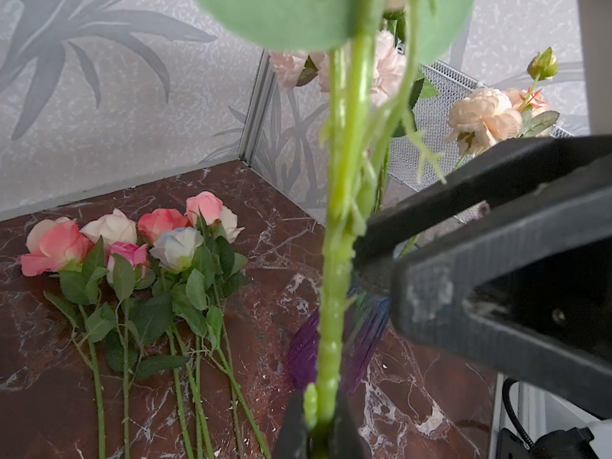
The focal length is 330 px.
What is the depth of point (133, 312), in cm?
42.5
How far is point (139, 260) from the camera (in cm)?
43.0
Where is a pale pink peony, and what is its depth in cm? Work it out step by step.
Pixel: (58, 246)
Endpoints: (48, 219), (59, 270)
Apparent size = √((59 − 48)² + (270 − 219)²) = 52 px
Real size ≈ 6.2 cm
Distance from the camera = focal length × real size / apparent size = 330 × 6.2 / 52 = 39.3 cm
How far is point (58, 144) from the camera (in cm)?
50.7
